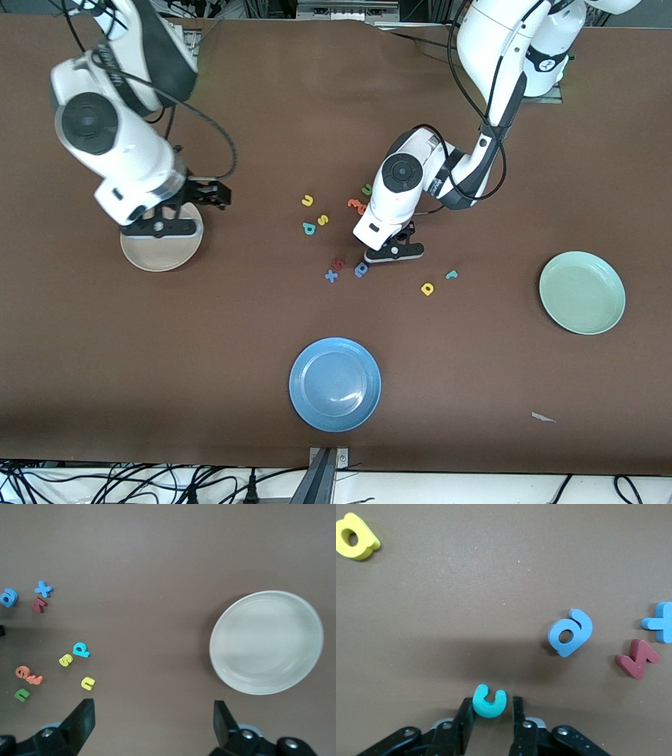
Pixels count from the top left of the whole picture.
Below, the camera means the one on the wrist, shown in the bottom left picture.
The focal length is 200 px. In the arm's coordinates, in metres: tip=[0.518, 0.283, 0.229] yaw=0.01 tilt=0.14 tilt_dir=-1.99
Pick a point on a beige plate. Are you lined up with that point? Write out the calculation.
Beige plate: at (267, 641)
Where the gripper would land: (169, 632)
Gap right in the picture ≈ 0.184 m
Gap up in the picture ≈ -0.018 m
Picture right, in the arm's axes = (cos(yaw), sin(yaw)) = (cos(0.01), sin(0.01)) = (1.000, 0.010)
Picture up, in the arm's axes = (-sin(yaw), cos(yaw)) = (-0.010, 1.000)
Move = gap right × picture right + gap up × picture up = 0.184 × (1.000, 0.010) + (-0.018) × (-0.010, 1.000) = (0.184, -0.016) m
Goal = tip + move = (0.518, 0.283) + (0.184, -0.016) = (0.702, 0.267) m
Distance to move = √(0.184² + (-0.016)²) = 0.185 m
Lined up (within 0.02 m)? 0.185 ≥ 0.02, so no
